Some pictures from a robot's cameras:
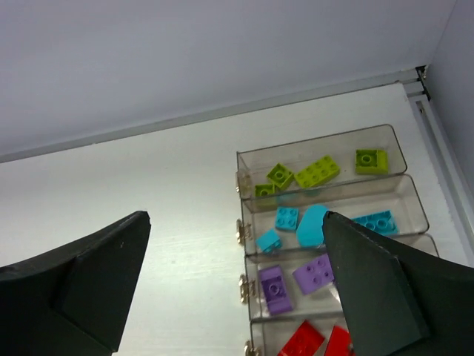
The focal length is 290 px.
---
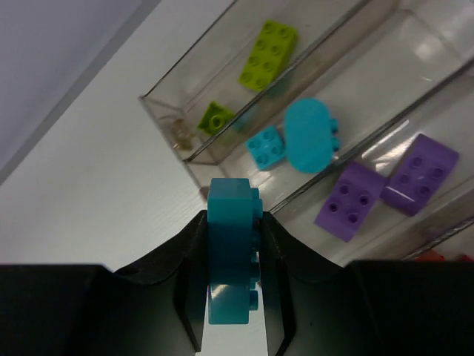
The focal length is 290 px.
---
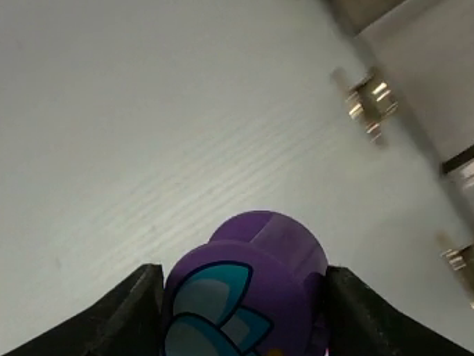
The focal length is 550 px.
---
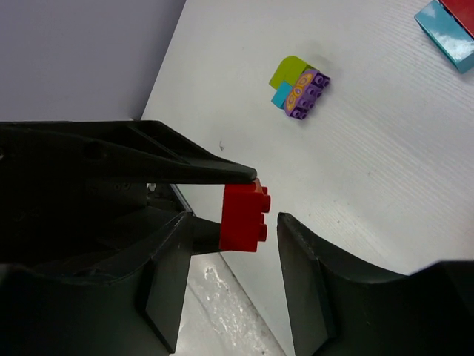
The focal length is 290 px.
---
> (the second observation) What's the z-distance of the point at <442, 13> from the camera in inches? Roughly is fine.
About 9 inches
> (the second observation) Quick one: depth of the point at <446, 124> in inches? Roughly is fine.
About 9 inches
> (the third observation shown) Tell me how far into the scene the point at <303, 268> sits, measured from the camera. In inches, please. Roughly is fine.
About 5 inches
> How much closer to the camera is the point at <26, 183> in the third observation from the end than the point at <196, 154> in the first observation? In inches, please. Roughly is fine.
4 inches
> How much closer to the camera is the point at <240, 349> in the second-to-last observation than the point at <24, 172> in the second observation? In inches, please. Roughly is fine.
12 inches
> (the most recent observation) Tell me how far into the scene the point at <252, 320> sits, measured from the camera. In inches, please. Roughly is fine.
About 17 inches
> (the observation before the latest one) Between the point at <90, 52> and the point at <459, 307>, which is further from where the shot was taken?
The point at <90, 52>
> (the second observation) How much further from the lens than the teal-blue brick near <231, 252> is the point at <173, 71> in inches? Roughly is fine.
About 6 inches
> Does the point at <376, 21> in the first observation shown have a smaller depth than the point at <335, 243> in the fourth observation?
No
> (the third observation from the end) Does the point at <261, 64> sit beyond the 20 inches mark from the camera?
No
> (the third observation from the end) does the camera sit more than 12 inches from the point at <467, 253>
No
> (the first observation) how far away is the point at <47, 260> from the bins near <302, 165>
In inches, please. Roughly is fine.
About 17 inches
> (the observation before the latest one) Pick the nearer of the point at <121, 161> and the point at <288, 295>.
The point at <288, 295>
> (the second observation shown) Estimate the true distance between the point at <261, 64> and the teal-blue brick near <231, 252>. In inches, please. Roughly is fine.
About 8 inches
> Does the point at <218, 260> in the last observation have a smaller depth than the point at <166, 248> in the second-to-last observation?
No
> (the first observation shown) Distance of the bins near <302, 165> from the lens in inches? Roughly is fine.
About 19 inches
